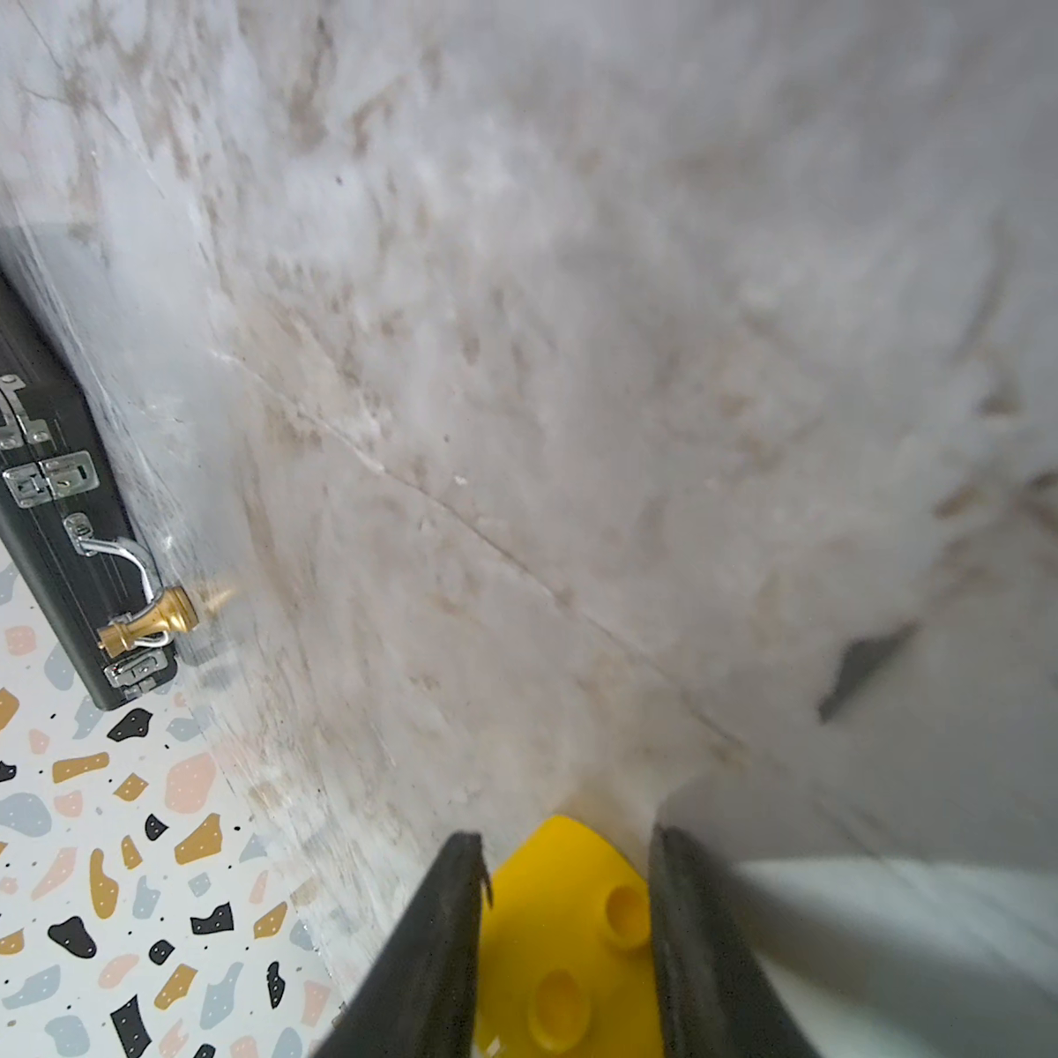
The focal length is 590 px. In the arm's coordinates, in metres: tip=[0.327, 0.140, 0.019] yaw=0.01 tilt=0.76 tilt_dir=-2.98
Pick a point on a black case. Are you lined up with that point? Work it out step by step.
Black case: at (3, 398)
Spot straight below the gripper: (619, 813)
Gap right in the image ≈ -0.405 m
Gap up in the image ≈ -0.028 m (measured in the arm's xy plane; from this camera angle, the point appears above the landing spot)
Image right, in the arm's axes = (cos(yaw), sin(yaw)) = (cos(0.01), sin(0.01)) = (1.000, 0.010)
Image up, in the arm's axes = (-sin(yaw), cos(yaw)) = (-0.010, 1.000)
Move = gap right × image right + gap up × image up = -0.405 × (1.000, 0.010) + (-0.028) × (-0.010, 1.000) = (-0.405, -0.032) m
New position = tip + move = (0.327, 0.140) + (-0.405, -0.032) = (-0.078, 0.108) m
Length of the move = √((-0.405)² + (-0.032)²) = 0.406 m
Lined up (within 0.02 m)? 0.406 ≥ 0.02, so no
